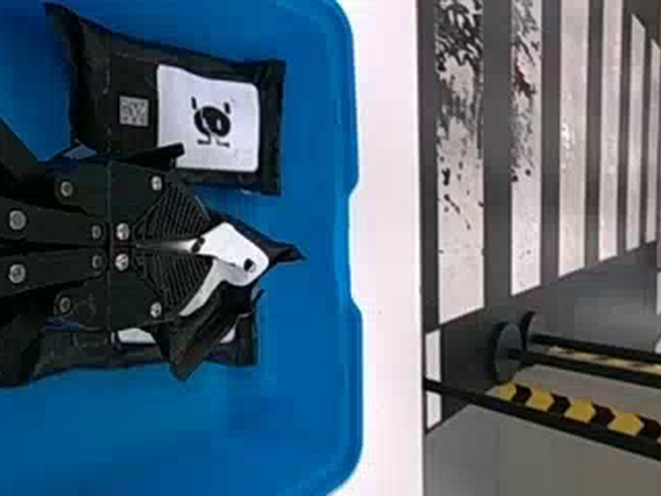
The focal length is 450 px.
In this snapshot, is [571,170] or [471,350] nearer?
[471,350]

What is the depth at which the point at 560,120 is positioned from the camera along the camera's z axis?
2.813m

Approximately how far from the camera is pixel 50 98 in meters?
0.245

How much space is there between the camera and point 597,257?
11.612 ft

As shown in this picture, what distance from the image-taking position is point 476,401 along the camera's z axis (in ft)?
5.229

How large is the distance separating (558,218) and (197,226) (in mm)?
3092

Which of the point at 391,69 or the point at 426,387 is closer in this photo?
the point at 391,69

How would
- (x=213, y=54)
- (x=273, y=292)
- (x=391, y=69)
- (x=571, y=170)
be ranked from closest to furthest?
(x=213, y=54) → (x=273, y=292) → (x=391, y=69) → (x=571, y=170)

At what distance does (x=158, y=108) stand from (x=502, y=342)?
2.334 m

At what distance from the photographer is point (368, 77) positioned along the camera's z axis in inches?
16.24

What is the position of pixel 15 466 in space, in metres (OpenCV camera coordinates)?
(-0.166, 0.115, 0.242)

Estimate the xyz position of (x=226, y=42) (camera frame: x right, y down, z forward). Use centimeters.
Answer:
(-6.5, -12.9, 28.2)

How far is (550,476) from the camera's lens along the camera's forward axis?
2146 millimetres

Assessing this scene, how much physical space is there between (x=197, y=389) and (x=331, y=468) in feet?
0.348

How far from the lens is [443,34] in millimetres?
1828

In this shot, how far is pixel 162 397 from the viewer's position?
0.297 metres

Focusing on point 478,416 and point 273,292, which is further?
point 478,416

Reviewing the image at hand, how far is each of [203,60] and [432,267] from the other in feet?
5.471

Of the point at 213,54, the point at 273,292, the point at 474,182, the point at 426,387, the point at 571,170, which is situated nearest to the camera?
the point at 213,54

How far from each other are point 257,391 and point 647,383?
2.110m

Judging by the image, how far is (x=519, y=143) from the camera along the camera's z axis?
238.5 cm

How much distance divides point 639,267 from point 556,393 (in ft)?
10.918

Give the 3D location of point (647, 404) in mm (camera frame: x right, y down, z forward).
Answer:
(1495, 737, 2019)
